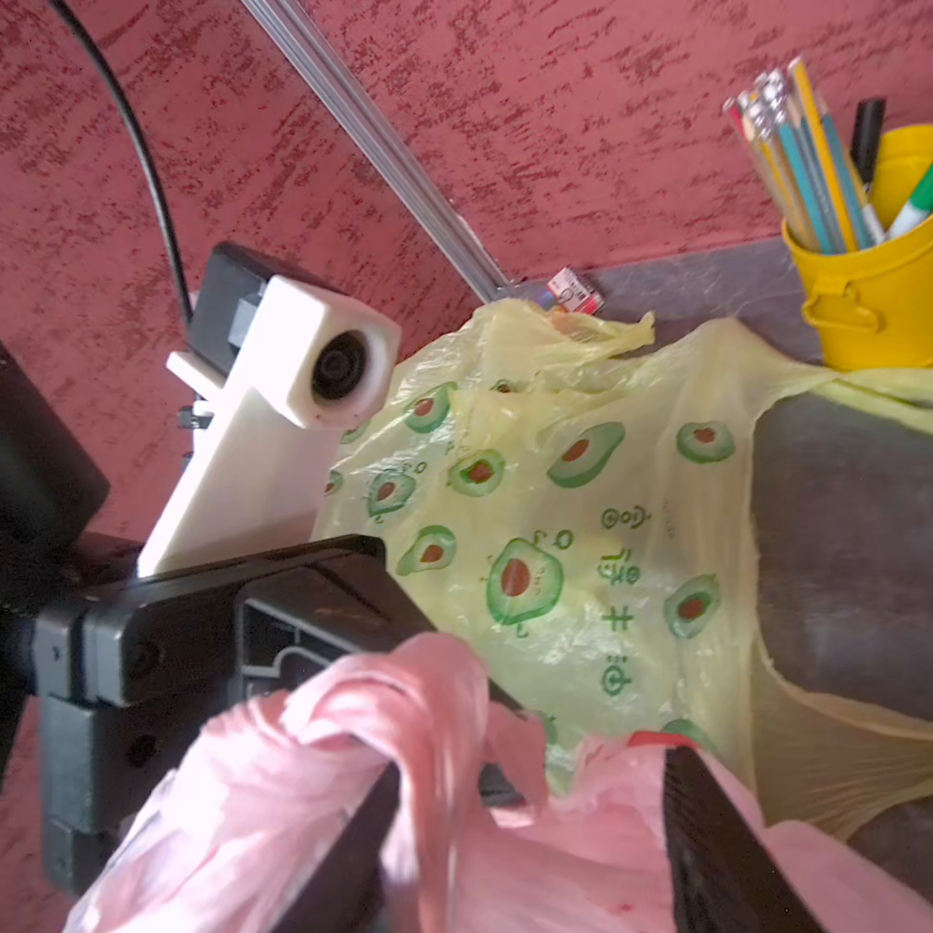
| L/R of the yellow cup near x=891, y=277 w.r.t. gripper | Right |
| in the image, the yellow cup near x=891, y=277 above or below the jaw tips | Above |
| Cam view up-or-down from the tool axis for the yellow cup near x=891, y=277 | Up |
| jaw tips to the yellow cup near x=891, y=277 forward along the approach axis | 9.8 inches |
